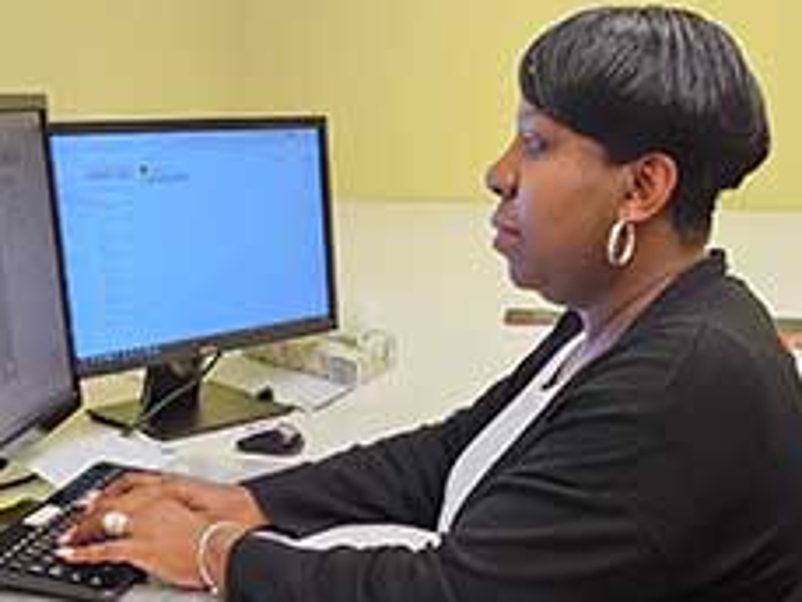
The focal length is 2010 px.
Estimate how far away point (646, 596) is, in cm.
144.2
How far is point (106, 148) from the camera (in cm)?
197.4
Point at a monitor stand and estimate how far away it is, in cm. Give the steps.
Position in the image: (183, 404)
Opposite edges: (89, 411), (288, 407)
Size in the image = √((288 - 89)² + (411 - 407)²) = 199 px
Actual size ≈ 21.4 cm
Distance = focal length · actual size / size in the image = 2010 · 21.4 / 199 = 216.2 cm
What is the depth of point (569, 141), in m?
1.516
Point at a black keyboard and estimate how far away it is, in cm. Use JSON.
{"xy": [40, 547], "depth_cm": 163.8}
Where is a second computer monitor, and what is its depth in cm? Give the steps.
Position in the image: (190, 253)
Opposite edges: (148, 432), (222, 120)
Size in the image = √((222 - 148)² + (432 - 120)²) = 321 px
Actual size ≈ 33.5 cm
Distance = focal length · actual size / size in the image = 2010 · 33.5 / 321 = 209.8 cm
